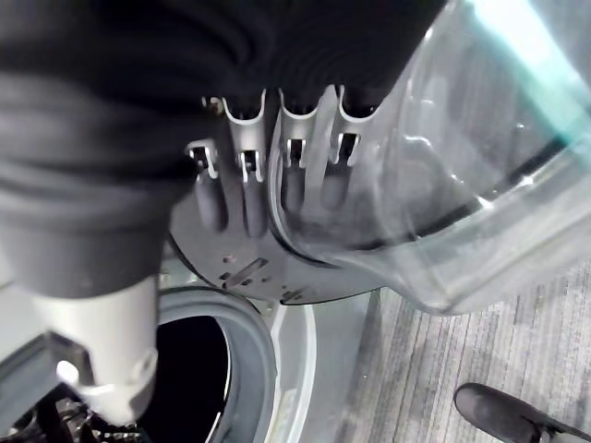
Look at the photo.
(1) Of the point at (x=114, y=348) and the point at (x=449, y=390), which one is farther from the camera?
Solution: the point at (x=449, y=390)
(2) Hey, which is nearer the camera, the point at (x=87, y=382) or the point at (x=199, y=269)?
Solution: the point at (x=87, y=382)
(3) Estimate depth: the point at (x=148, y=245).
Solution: approx. 2.8 inches
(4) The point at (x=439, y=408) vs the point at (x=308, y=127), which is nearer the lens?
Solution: the point at (x=308, y=127)
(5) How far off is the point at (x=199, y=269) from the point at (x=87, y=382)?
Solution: approx. 7.1 inches
